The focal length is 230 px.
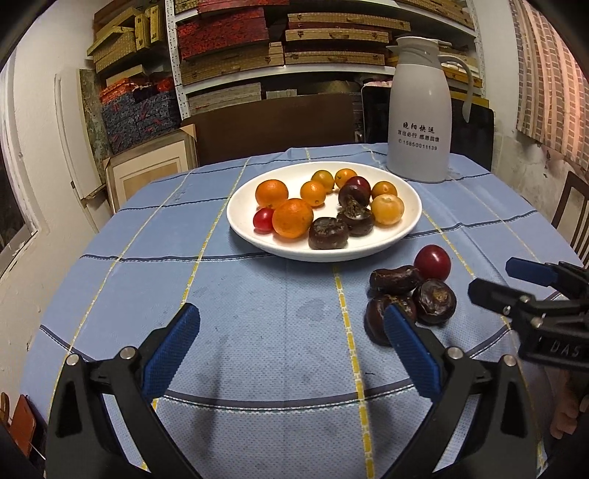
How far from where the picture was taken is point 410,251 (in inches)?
9.27

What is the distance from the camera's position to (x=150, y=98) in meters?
0.929

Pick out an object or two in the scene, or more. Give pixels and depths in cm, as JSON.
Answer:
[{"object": "plate", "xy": [324, 254], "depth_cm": 19.5}]

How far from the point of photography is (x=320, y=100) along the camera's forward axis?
0.973 metres

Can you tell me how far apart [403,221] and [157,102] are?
138.7cm

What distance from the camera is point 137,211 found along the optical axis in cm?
40.7

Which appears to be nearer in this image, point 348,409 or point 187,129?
point 348,409

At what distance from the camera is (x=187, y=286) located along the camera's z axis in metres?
0.229

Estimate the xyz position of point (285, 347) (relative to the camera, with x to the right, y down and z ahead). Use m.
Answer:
(-0.004, 0.082, 0.165)

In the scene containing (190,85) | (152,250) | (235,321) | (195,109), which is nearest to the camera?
(235,321)

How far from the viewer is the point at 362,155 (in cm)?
50.7

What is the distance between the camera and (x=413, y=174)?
384mm

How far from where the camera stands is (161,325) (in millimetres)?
187

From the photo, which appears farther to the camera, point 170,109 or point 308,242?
point 170,109

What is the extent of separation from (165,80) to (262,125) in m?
0.756

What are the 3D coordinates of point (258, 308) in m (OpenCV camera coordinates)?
(-0.029, 0.060, 0.199)

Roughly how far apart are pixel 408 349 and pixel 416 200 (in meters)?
0.232

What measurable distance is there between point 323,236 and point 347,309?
78mm
